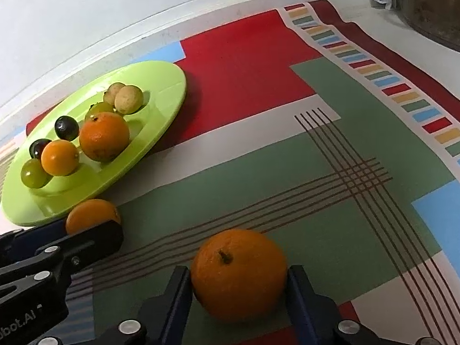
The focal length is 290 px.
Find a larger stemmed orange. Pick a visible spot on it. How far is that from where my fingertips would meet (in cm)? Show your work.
Where the fingertips would meet: at (240, 275), depth: about 12.9 cm
Larger stemmed orange: at (240, 274), depth: about 10.1 cm
Forward = object depth - fingertip depth = 10.1 - 12.9 = -2.8 cm
Right of the fingertips: about 0.0 cm
Down from the fingertips: about -0.8 cm
Total distance = sqrt(forward^2 + right^2 + down^2) = sqrt((-2.8)^2 + 0.0^2 + (-0.8)^2) = 2.9 cm
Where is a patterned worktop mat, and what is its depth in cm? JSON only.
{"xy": [327, 137], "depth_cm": 17.6}
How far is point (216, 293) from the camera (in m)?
0.102
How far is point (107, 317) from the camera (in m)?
0.136
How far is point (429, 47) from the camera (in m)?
0.225
